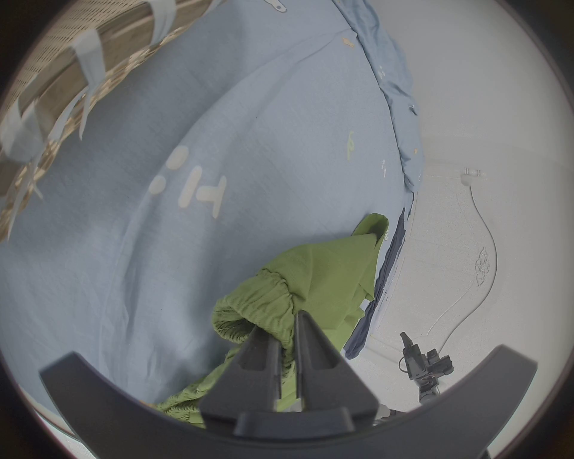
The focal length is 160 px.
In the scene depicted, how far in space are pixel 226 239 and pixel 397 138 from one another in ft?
2.106

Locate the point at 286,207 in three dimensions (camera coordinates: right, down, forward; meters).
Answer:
(-0.001, -0.021, 0.145)

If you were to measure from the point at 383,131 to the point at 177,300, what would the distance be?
0.508 metres

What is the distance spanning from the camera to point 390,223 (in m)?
0.490

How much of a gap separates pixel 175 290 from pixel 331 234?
0.620ft

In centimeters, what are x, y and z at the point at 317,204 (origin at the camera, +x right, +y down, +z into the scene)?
(3.5, -2.9, 17.7)

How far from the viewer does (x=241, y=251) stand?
0.121 metres

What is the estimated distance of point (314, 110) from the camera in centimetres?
14.6

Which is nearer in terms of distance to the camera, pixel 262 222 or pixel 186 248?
pixel 186 248

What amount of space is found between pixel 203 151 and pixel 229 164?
0.066 ft

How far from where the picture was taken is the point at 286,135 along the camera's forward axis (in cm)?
12.9

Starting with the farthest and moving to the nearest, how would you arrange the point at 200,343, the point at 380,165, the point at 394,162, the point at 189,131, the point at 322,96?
the point at 394,162 → the point at 380,165 → the point at 322,96 → the point at 200,343 → the point at 189,131

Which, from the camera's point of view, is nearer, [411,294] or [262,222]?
[262,222]

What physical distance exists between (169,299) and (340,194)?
0.224 metres

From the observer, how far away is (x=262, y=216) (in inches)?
5.08

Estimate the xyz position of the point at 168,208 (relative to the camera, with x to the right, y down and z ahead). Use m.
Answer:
(-0.071, -0.013, 0.079)

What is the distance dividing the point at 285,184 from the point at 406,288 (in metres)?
1.017

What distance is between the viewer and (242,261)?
124 mm

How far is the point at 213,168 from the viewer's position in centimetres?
9.2

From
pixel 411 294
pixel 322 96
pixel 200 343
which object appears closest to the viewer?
pixel 200 343

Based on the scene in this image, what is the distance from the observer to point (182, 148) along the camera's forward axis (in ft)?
0.249

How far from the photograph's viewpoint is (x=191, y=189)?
3.37 inches

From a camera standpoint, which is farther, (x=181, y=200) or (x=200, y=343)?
(x=200, y=343)
